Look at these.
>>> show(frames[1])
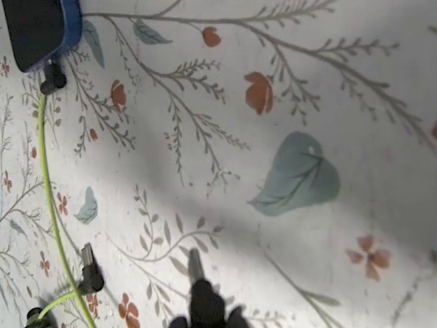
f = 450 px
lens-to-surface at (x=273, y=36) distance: 4.8 inches
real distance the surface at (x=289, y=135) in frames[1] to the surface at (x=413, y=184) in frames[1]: 1.4 inches
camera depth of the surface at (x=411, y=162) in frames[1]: 4.1 inches
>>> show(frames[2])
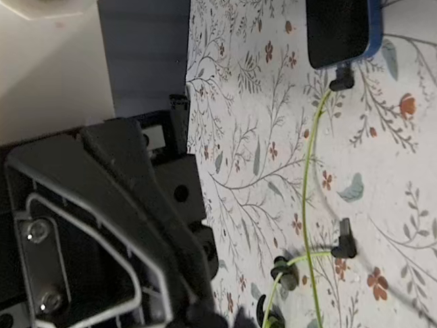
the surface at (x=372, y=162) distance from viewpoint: 10.1 inches
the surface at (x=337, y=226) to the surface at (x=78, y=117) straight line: 7.5 inches
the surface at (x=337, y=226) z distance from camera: 11.6 inches
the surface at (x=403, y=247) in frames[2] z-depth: 9.3 inches
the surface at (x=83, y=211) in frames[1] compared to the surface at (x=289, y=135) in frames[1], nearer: The surface at (x=289, y=135) in frames[1]
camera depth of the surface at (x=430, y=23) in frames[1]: 3.6 inches
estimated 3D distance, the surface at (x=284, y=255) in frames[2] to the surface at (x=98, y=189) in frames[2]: 10.1 inches
